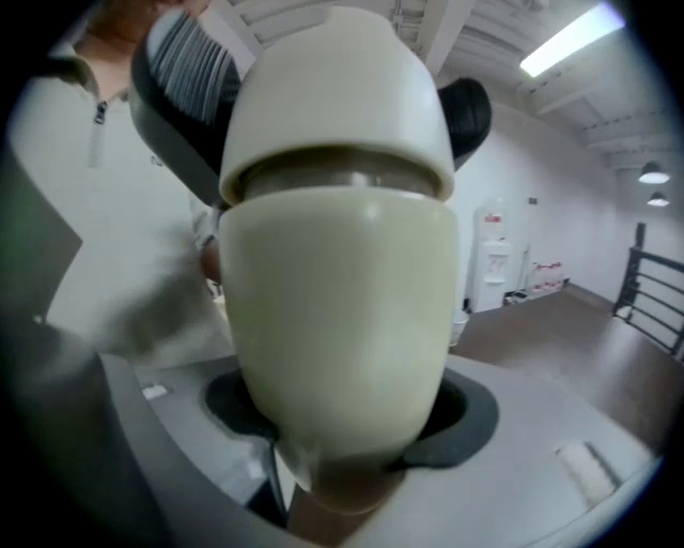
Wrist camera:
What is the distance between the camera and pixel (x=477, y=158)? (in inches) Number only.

47.3

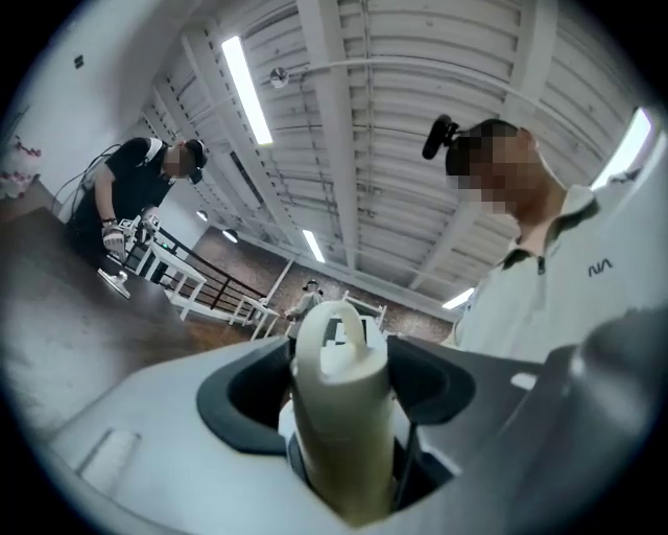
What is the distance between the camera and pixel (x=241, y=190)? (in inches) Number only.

116.0

